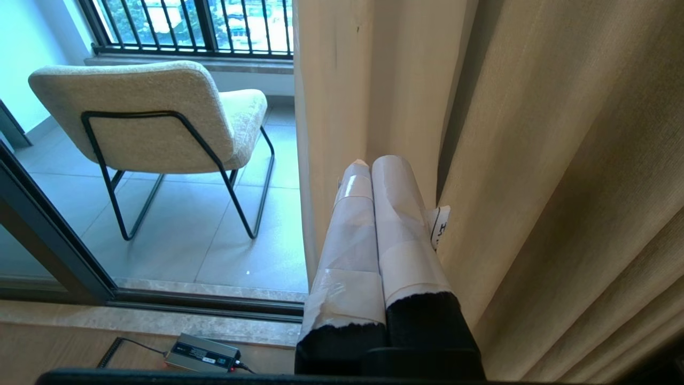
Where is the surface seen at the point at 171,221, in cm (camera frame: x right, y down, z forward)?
(-83.7, 12.9, 165.5)

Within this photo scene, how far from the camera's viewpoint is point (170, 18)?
7.155ft

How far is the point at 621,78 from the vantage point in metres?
0.33

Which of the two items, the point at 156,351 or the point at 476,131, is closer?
the point at 476,131

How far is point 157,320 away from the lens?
1254 millimetres

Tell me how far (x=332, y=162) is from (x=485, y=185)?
0.21m

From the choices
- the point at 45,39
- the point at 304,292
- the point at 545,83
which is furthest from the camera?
the point at 45,39

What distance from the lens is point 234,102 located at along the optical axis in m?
1.60

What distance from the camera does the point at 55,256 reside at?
1079 millimetres

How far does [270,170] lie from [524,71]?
64.64 inches

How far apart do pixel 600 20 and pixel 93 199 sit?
211.5 centimetres

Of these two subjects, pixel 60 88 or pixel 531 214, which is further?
pixel 60 88

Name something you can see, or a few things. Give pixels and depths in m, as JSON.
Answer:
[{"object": "small grey power adapter", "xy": [202, 354], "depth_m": 1.120}]

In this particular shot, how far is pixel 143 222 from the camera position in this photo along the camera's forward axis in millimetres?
1649

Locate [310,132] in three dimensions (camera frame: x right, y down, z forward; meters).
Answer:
(-0.041, -0.075, 0.411)

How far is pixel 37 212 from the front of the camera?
1.00 meters

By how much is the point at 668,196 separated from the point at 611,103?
11.6 cm

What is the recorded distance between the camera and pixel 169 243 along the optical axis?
5.139 ft
